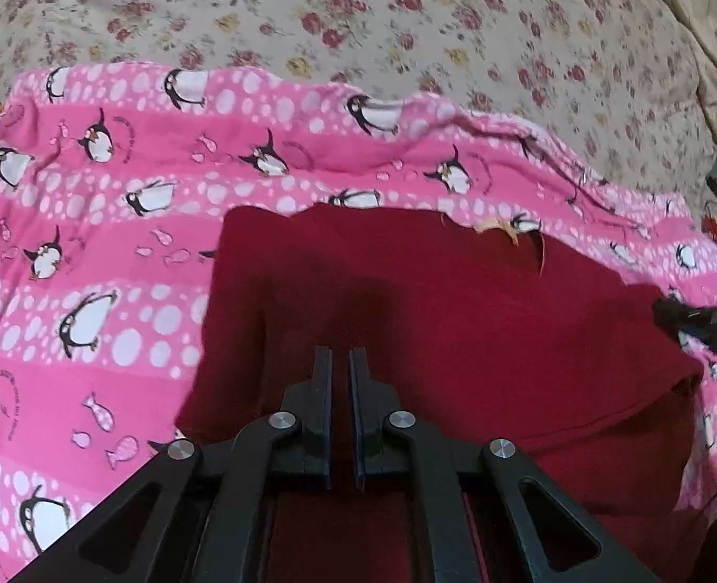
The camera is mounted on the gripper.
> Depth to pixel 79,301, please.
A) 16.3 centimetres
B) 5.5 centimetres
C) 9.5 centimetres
A
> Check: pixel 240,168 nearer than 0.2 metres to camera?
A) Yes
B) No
B
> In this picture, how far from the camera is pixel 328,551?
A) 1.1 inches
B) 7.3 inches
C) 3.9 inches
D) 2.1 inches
C
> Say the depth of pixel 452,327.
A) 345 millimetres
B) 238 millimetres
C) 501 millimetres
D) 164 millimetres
D
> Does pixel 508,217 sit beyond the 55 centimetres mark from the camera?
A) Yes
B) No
B
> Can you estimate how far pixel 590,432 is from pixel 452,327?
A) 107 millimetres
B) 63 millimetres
A
